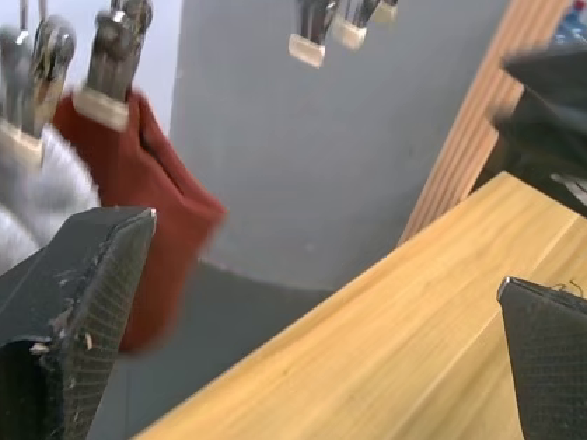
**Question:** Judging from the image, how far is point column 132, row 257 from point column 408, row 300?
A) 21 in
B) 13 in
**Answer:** B

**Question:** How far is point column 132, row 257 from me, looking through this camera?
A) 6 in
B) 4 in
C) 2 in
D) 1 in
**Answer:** B

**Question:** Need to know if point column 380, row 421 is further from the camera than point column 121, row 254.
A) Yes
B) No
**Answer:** A

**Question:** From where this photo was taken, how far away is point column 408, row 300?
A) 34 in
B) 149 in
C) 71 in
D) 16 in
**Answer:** D

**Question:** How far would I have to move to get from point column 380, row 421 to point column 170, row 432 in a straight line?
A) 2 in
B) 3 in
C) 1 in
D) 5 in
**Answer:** D

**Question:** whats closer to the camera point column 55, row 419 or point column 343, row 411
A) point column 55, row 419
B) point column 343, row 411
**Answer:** A

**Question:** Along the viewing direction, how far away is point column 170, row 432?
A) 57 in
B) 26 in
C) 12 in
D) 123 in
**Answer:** C

